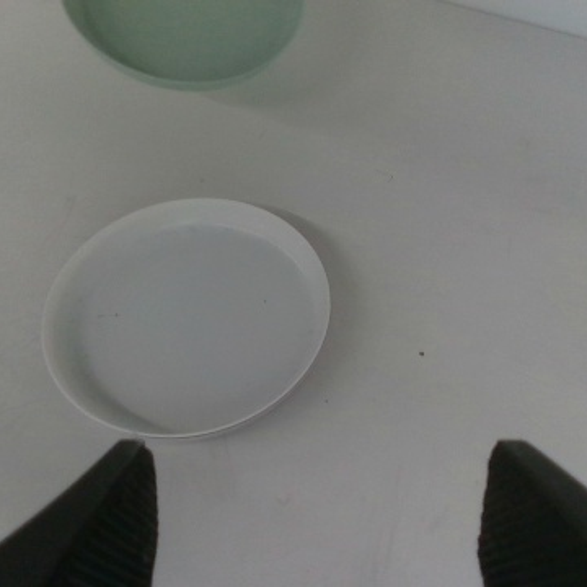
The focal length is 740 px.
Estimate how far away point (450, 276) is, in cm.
49.0
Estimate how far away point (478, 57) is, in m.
0.608
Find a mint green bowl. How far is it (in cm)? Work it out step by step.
Pixel: (185, 43)
Endpoints: (95, 45), (284, 45)
Size in pixels = 284 - 95 = 189 px
True size ≈ 14.8 cm
Distance = focal length · true size / size in pixels = 740 · 14.8 / 189 = 57.9 cm
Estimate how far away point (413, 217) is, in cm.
52.1
